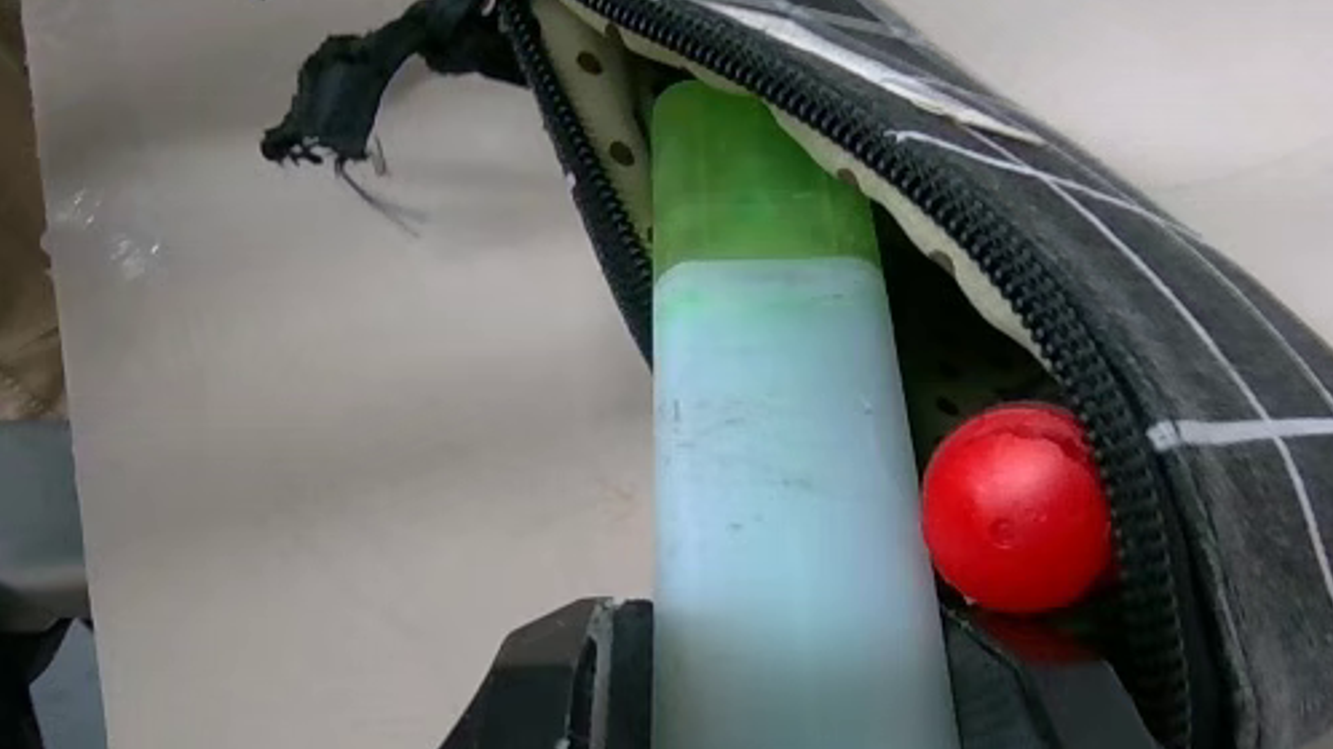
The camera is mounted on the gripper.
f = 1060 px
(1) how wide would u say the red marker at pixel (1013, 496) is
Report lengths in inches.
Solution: 0.7 in
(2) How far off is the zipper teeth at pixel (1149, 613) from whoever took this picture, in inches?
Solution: 3.6 in
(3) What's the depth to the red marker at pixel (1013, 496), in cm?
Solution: 9.0 cm
